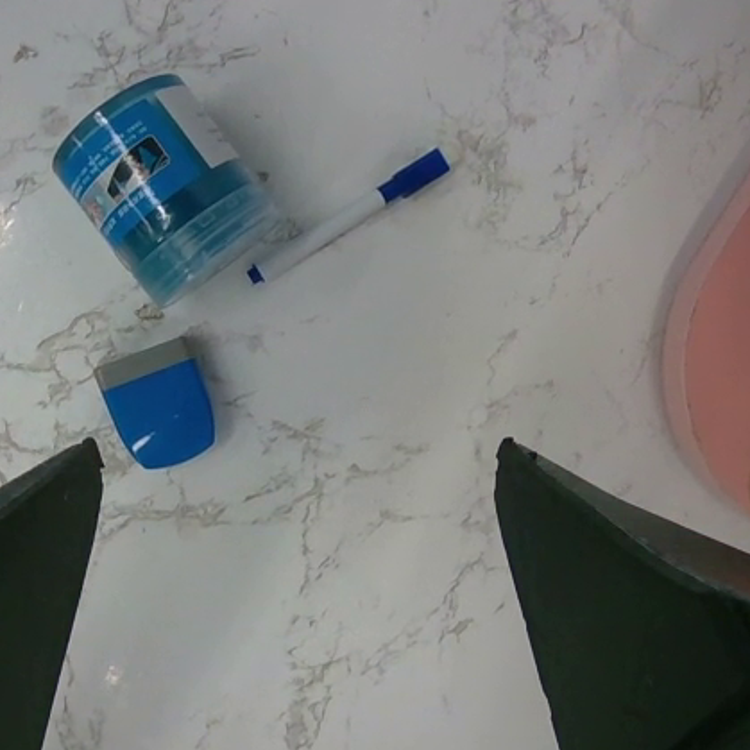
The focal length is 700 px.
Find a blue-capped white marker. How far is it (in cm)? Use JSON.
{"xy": [434, 165], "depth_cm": 31.9}
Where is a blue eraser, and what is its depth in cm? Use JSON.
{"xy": [154, 391], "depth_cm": 30.2}
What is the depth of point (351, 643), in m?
0.343
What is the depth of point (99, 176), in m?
0.260
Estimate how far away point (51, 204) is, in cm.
31.6
